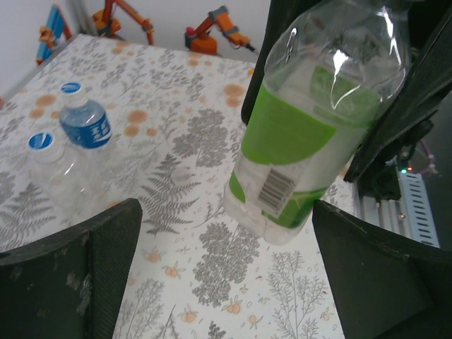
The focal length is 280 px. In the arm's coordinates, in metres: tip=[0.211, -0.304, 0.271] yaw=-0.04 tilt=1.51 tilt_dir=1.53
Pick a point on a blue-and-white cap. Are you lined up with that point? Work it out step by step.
Blue-and-white cap: pixel (44, 150)
Spot straight below the gripper: (222, 305)
Error right in the picture ≈ -0.197 m
Error up in the picture ≈ 0.121 m
Picture right, in the arm's axes = (cos(yaw), sin(yaw)) = (cos(-0.04), sin(-0.04)) = (0.999, -0.040)
Picture up, in the arm's axes = (-sin(yaw), cos(yaw)) = (0.040, 0.999)
Move = error right · picture right + error up · picture up = -0.197 · (0.999, -0.040) + 0.121 · (0.040, 0.999) = (-0.192, 0.129) m
New position = tip + move = (0.211, -0.304) + (-0.192, 0.129) = (0.019, -0.175) m
Length of the move = √((-0.192)² + 0.129²) = 0.231 m
Lined up (within 0.02 m)? 0.231 ≥ 0.02, so no
